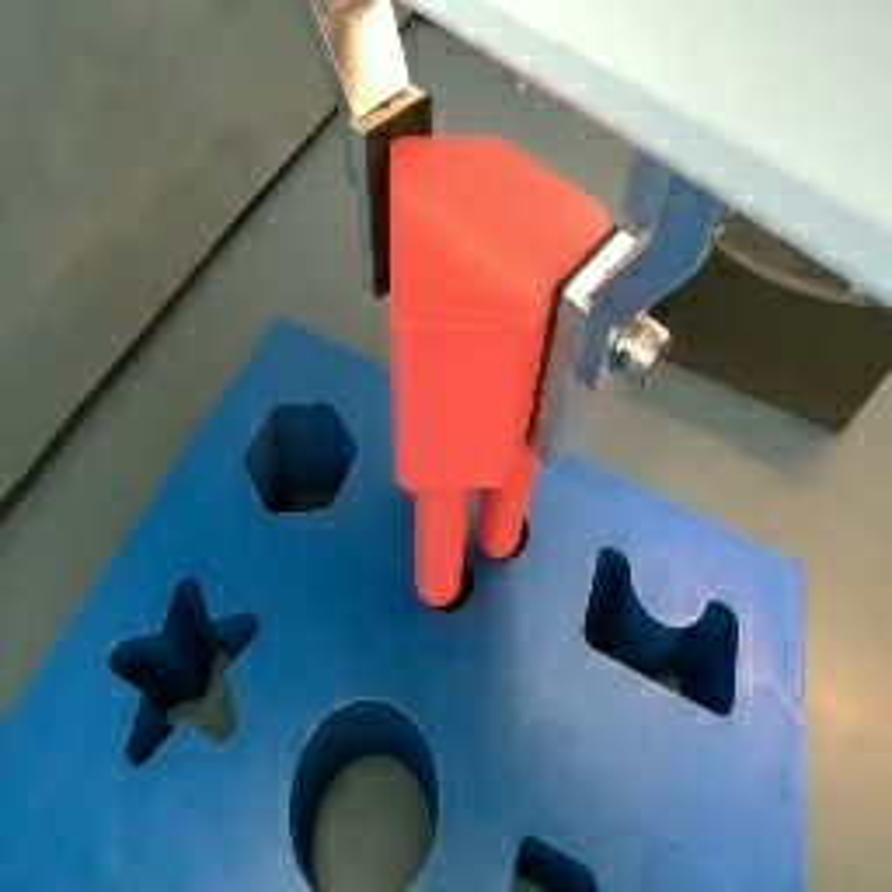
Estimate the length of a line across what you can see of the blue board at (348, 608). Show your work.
Actual size ≈ 24.6 cm
Edges: (81, 608), (799, 608)
Apparent size = 799 - 81 = 718 px
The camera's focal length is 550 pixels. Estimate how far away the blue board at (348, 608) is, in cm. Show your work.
Depth = focal length * actual size / apparent size = 550 * 24.6 / 718 = 18.8 cm
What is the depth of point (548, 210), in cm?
12.8
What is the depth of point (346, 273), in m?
0.34
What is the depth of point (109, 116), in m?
0.29
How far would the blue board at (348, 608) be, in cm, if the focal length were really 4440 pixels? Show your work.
Depth = focal length * actual size / apparent size = 4440 * 24.6 / 718 = 152.1 cm
